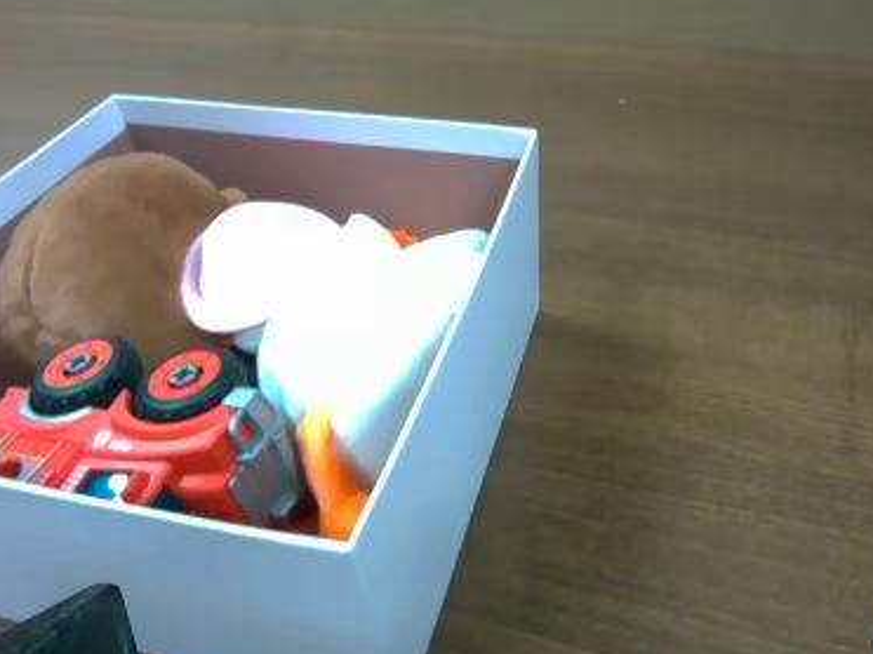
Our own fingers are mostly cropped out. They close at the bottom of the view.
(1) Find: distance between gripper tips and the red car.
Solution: 6.2 in
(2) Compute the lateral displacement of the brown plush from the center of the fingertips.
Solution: left: 5.9 in
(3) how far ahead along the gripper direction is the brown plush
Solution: 7.1 in
